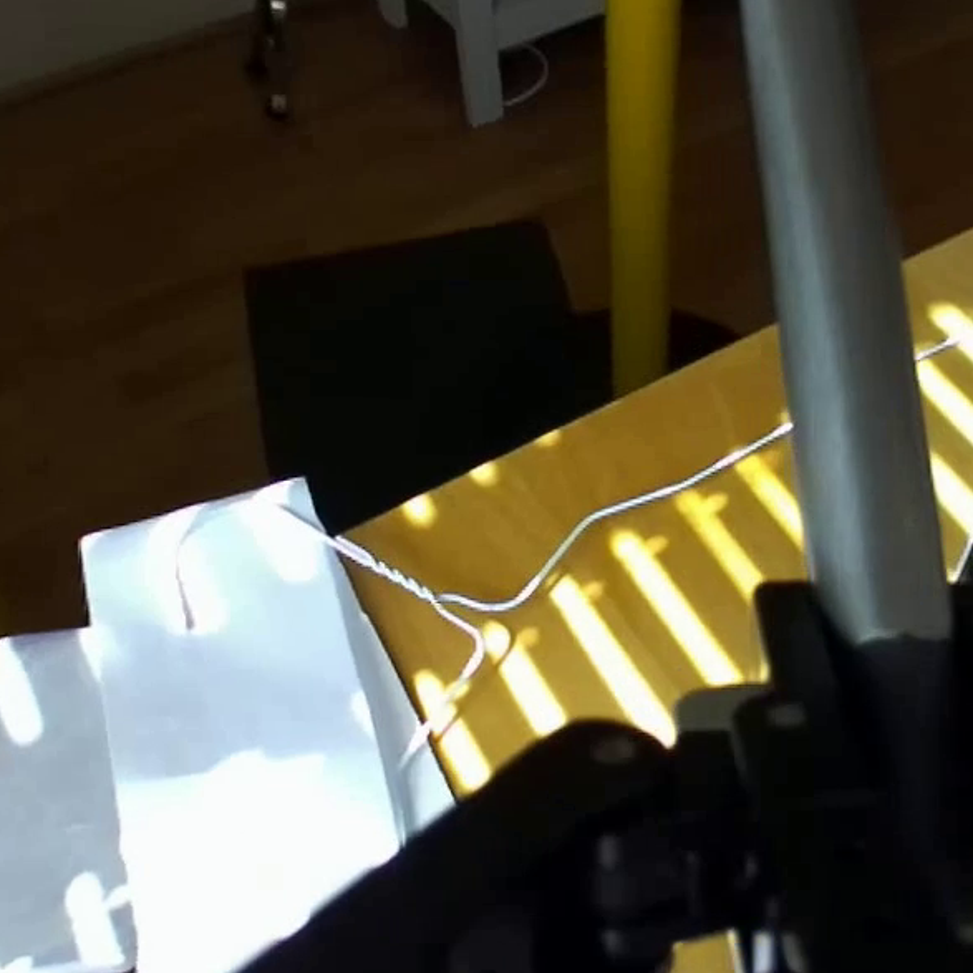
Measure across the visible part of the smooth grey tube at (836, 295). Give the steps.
Physical size ~ 1.7 cm
Endpoints: (775, 303), (902, 287)
Apparent size = sqrt((902 - 775)**2 + (303 - 287)**2) = 128 px
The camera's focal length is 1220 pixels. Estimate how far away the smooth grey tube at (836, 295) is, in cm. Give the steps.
Depth = focal length * physical size / apparent size = 1220 * 1.7 / 128 = 16.2 cm
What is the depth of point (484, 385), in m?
1.495
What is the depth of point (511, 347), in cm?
153.2
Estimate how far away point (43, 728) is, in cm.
36.6
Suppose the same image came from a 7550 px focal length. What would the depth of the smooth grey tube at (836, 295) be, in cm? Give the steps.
Depth = focal length * physical size / apparent size = 7550 * 1.7 / 128 = 100.3 cm
